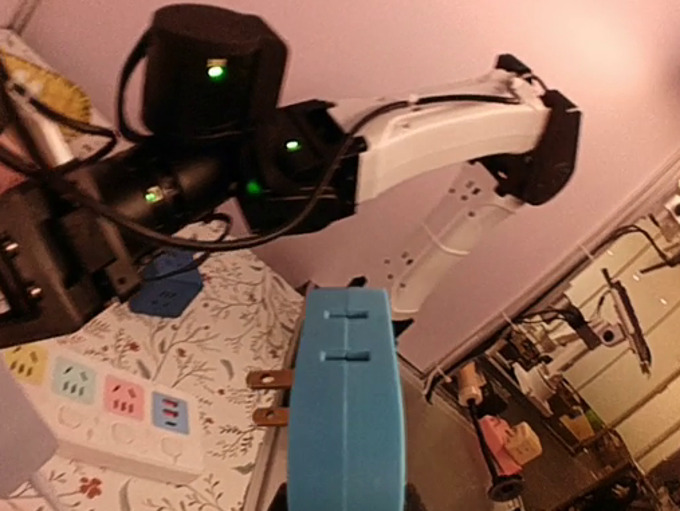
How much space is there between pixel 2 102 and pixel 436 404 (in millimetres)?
803

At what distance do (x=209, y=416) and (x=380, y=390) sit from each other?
1.257 ft

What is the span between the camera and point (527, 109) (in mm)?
324

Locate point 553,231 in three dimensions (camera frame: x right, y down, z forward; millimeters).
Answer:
(360, -43, 717)

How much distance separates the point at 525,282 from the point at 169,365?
59.7cm

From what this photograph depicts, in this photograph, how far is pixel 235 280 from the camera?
610 mm

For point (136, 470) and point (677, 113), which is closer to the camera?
point (136, 470)

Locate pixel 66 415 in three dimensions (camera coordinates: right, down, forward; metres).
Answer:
(-0.189, 0.108, 0.263)

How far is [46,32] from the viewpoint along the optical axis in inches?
25.30

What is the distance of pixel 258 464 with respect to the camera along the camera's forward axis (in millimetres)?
403

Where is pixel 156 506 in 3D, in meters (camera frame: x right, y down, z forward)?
(-0.140, 0.189, 0.292)

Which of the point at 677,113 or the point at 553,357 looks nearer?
the point at 677,113

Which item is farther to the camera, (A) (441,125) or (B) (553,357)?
(B) (553,357)

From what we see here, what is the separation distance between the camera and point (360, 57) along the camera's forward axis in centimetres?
64.4

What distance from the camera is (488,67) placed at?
0.635m

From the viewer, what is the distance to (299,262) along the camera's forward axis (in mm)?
776

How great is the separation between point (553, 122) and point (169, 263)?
37.0cm

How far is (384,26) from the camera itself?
62.4 cm

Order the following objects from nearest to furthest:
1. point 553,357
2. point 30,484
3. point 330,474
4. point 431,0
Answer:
point 330,474 → point 30,484 → point 431,0 → point 553,357

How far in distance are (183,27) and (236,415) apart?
1.192ft

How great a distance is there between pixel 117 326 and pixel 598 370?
13.150 feet

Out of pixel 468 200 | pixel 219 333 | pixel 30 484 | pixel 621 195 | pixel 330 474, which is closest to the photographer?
pixel 330 474

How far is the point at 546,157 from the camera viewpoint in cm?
36.1
